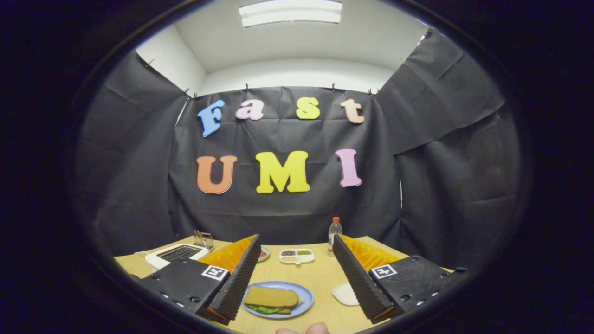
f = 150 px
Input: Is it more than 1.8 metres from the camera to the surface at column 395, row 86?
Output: No.
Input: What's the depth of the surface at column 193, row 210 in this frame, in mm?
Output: 805 millimetres.
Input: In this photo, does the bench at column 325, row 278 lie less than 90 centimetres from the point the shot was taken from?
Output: Yes.
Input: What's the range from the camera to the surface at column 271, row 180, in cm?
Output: 97.5 centimetres.
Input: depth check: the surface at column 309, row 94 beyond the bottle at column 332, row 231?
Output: Yes.
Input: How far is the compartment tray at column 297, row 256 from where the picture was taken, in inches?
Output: 22.9 inches.
